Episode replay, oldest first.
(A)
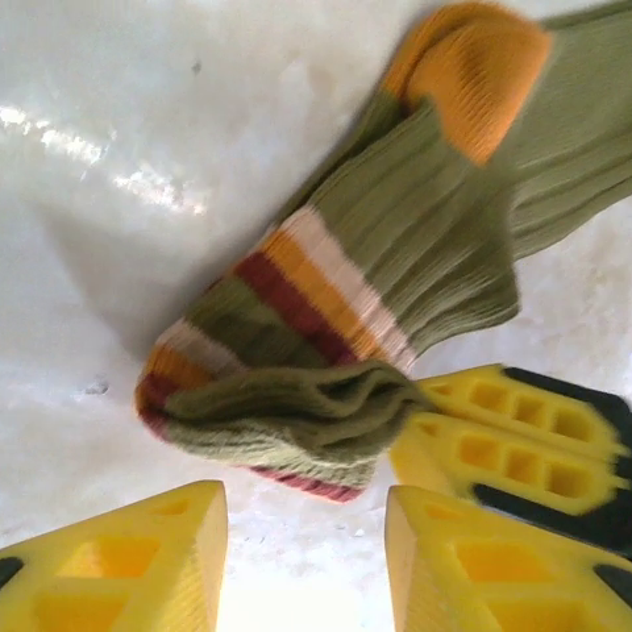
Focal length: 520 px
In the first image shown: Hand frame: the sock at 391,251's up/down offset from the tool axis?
Offset is 2.0 cm up.

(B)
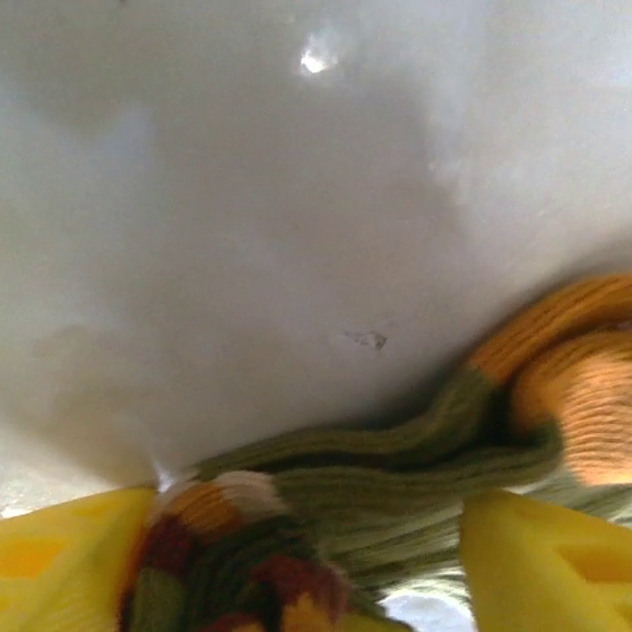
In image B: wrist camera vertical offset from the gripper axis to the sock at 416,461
That's 1.0 cm up, gripper frame.

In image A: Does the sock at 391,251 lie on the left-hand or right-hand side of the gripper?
The answer is right.

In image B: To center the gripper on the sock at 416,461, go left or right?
right

